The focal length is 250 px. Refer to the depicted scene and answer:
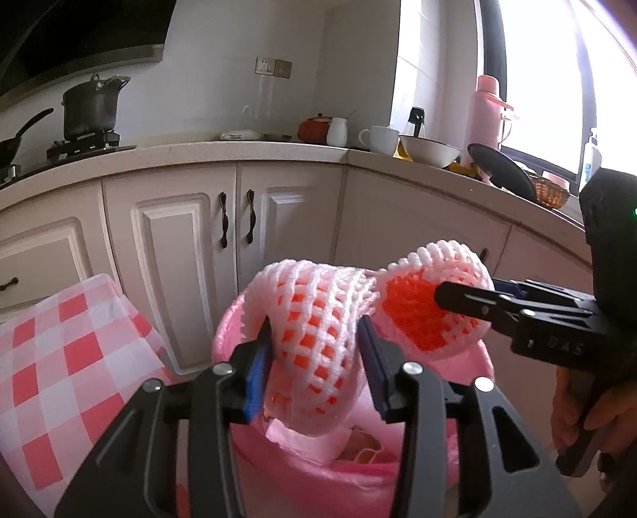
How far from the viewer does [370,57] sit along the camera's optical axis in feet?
2.27

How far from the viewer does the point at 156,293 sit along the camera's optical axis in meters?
0.48

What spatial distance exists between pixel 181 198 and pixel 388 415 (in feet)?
1.68

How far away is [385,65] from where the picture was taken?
65.4cm

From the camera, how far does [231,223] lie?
52.8 cm

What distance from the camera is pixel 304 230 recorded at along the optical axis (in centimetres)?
65.8

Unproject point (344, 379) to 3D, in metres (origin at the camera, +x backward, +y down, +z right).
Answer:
(-0.099, 0.052, 0.012)

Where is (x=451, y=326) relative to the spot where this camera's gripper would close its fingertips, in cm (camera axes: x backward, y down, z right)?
(-1.3, 0.9, 9.0)

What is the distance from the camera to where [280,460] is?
0.301ft

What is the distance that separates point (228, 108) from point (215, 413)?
1.11 metres

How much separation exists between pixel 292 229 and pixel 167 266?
32.8cm

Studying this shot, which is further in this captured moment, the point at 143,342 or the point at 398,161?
the point at 398,161

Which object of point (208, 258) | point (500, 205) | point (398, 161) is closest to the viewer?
point (500, 205)

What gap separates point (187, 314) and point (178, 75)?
913 millimetres

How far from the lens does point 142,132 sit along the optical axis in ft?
2.23

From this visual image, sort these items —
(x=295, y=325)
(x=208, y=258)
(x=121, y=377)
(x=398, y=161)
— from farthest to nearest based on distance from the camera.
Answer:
(x=208, y=258), (x=398, y=161), (x=121, y=377), (x=295, y=325)

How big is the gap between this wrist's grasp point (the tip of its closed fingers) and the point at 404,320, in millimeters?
73

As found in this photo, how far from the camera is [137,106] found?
0.61 metres

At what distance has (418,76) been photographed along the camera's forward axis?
0.69m

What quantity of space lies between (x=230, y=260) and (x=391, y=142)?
22.40 inches

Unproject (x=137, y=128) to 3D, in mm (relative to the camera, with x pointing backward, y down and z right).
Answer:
(-660, -525, -706)

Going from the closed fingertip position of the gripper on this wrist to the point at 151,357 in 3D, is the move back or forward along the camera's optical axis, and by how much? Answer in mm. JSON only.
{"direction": "forward", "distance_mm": 76}

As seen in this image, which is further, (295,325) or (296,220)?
(296,220)

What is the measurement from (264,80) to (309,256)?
841mm

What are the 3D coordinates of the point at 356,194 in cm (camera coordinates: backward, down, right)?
(-62.4, -17.8, 10.3)

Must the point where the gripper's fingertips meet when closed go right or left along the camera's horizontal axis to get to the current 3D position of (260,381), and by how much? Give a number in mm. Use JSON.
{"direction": "left", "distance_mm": 20}
